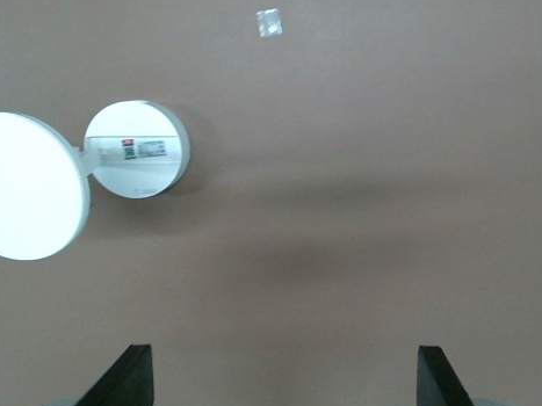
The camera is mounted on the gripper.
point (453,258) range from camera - 579mm
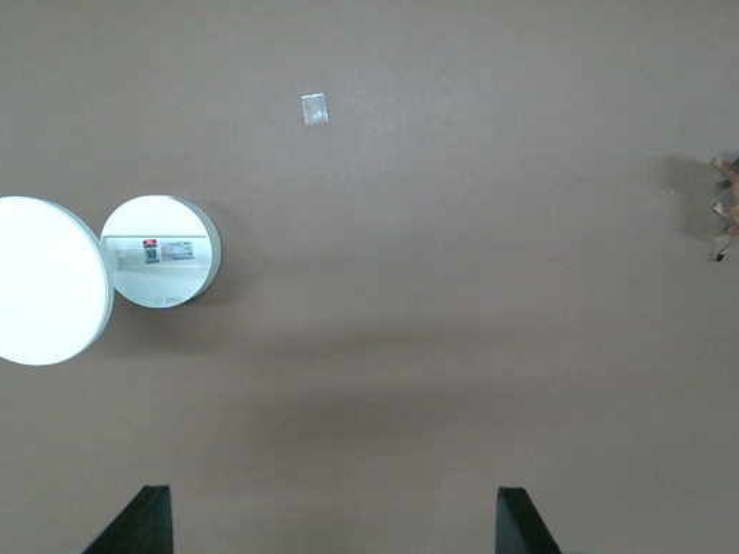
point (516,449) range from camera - 636mm
